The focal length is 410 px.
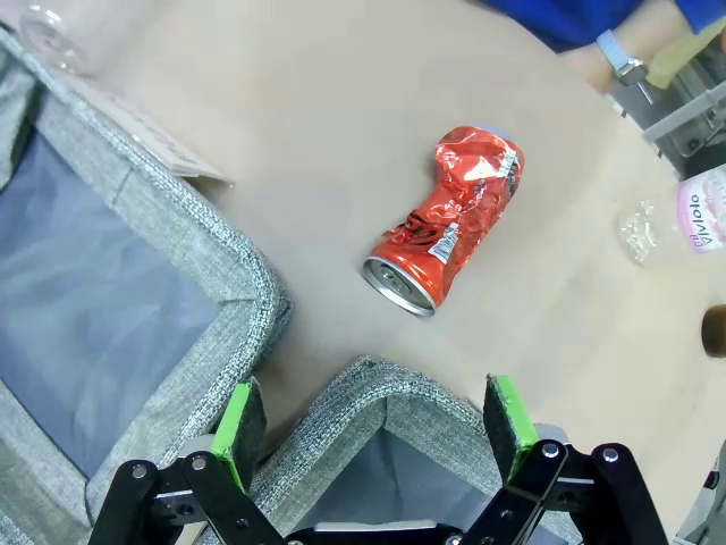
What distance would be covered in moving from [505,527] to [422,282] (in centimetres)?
15.9

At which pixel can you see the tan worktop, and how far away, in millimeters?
(339, 103), 276 millimeters

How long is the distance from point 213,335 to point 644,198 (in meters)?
0.37

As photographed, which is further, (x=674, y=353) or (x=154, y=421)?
(x=674, y=353)

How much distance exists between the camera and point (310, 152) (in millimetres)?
269

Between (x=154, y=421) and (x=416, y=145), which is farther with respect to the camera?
(x=416, y=145)

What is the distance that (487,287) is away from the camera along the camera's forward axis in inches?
10.81

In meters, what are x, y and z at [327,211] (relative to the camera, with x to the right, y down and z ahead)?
(-0.023, -0.045, 0.265)

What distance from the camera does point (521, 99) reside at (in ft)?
0.99

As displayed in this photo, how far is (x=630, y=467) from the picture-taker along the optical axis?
0.08 metres

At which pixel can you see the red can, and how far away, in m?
(449, 221), 0.236 m

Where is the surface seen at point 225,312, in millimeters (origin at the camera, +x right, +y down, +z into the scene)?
(-83, 19, 238)

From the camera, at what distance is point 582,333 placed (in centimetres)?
28.2

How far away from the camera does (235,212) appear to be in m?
0.26

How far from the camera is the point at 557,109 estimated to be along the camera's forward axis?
30.6cm

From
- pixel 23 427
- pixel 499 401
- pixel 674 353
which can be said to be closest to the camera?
pixel 499 401

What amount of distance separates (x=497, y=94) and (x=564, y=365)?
219 mm

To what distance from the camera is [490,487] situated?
0.24m

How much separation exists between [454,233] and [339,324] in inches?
3.57
